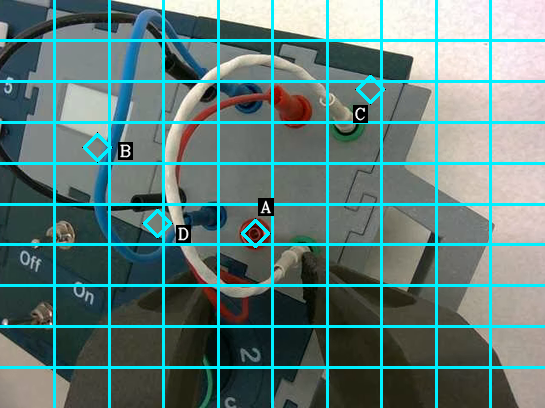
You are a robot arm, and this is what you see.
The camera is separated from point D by 7.1in.
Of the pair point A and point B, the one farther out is point B.
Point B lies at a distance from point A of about 4.0in.
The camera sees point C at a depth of 5.8in.
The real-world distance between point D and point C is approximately 4.6in.
